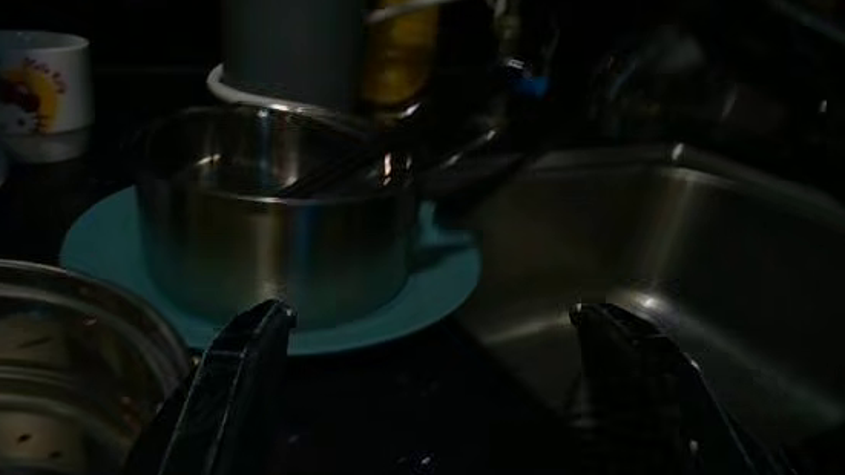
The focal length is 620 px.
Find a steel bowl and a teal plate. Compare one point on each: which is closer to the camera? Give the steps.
Steel bowl: at (229, 245), depth ≈ 27.2 cm
Teal plate: at (100, 247), depth ≈ 31.2 cm
Depths: 27.2 < 31.2
Closer to the camera: steel bowl
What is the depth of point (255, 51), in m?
0.479
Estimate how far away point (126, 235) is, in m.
0.328
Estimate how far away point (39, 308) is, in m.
0.207
